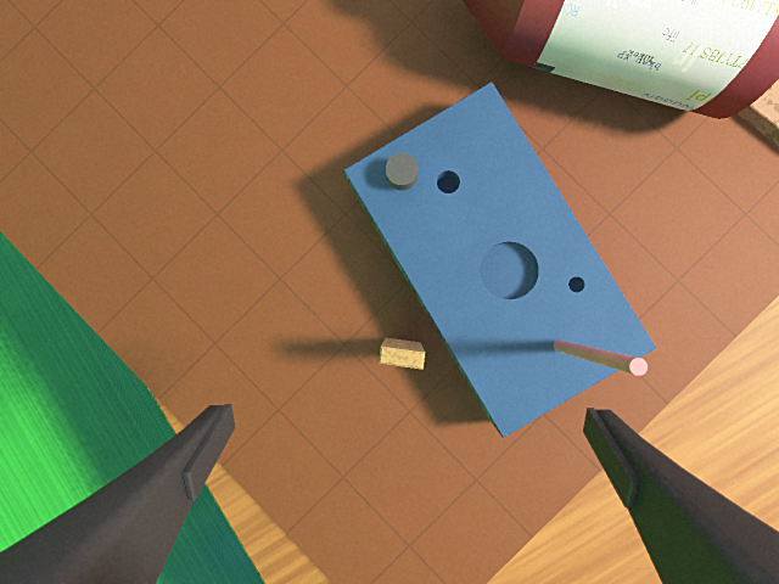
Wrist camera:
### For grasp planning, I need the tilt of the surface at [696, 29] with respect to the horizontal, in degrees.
43 degrees

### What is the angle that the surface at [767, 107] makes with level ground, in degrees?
1 degree

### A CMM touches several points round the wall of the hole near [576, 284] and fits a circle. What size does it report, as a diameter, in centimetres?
0.7 centimeters

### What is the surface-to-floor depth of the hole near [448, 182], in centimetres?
1.1 centimeters

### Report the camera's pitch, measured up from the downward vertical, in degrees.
2 degrees

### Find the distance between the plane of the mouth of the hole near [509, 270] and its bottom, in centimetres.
0.6 centimeters

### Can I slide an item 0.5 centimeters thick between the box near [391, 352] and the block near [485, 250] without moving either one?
Yes

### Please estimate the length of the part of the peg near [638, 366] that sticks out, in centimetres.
6.9 centimeters

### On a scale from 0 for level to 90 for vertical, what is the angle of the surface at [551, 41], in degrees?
74 degrees

